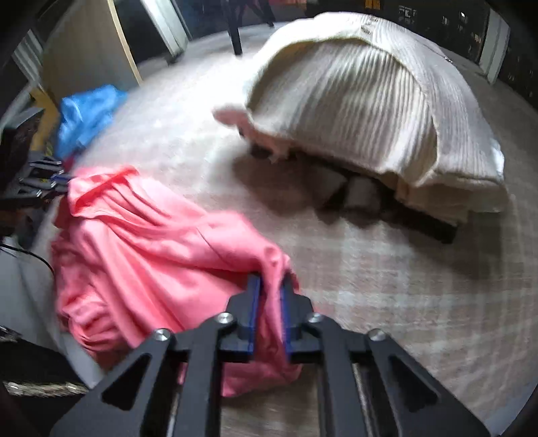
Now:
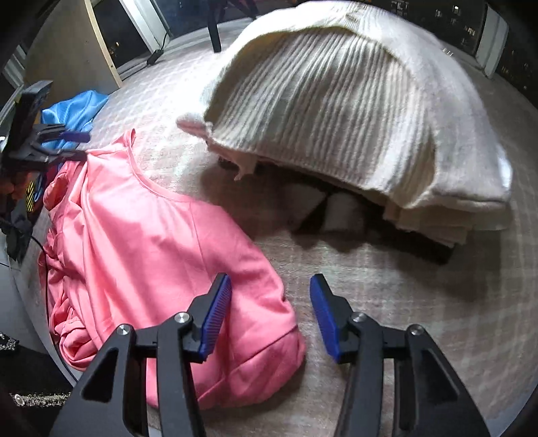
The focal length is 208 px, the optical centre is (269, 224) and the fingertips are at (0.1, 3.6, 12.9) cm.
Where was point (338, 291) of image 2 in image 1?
[358, 262]
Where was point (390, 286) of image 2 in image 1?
[404, 259]
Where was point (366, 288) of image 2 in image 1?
[383, 259]
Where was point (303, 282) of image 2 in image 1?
[326, 254]
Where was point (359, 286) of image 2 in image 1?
[377, 257]
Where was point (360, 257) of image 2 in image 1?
[377, 233]
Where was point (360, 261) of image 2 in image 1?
[377, 235]
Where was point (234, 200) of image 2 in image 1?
[264, 184]
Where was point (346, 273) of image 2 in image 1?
[365, 245]
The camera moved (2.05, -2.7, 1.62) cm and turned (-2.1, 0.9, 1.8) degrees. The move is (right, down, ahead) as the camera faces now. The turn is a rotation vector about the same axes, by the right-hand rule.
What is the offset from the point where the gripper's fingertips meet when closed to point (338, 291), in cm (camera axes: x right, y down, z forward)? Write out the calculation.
In image 1: (358, 262)
Lens distortion: small
Corrected for the turn = (358, 262) rotated by (2.1, -0.9, -1.8) degrees = (355, 251)
Shift in y = 251 − 291 = -40 px
Pixels from centre = 251 − 224 = 27 px
Depth = (focal length × move down − pixels from centre × move ahead) / shift = (208 × (-2.7) − 27 × 1.62) / (-40) = (-561.6 − 43.74) / (-40) = -605.34 / (-40) = 15.1 cm
Right of the camera ≈ 5.5 cm
Down from the camera ≈ 5.3 cm
From the fingertips = (right, down, depth) − fingertips = (5.5, 5.3, 15.1) − (0.1, 3.6, 12.9) = (5.4, 1.7, 2.2) cm
If I closed now, would that point be between the fingertips? no
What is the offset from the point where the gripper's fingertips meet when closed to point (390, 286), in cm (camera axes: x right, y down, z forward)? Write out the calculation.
In image 1: (404, 259)
Lens distortion: too large to triangulate
Depth by eye ≈ 13.5 cm
Right of the camera ≈ 9.4 cm
Down from the camera ≈ 4.8 cm
From the fingertips = (right, down, depth) − fingertips = (9.4, 4.8, 13.5) − (0.1, 3.6, 12.9) = (9.3, 1.2, 0.6) cm
If I closed now, would that point be between the fingertips? no
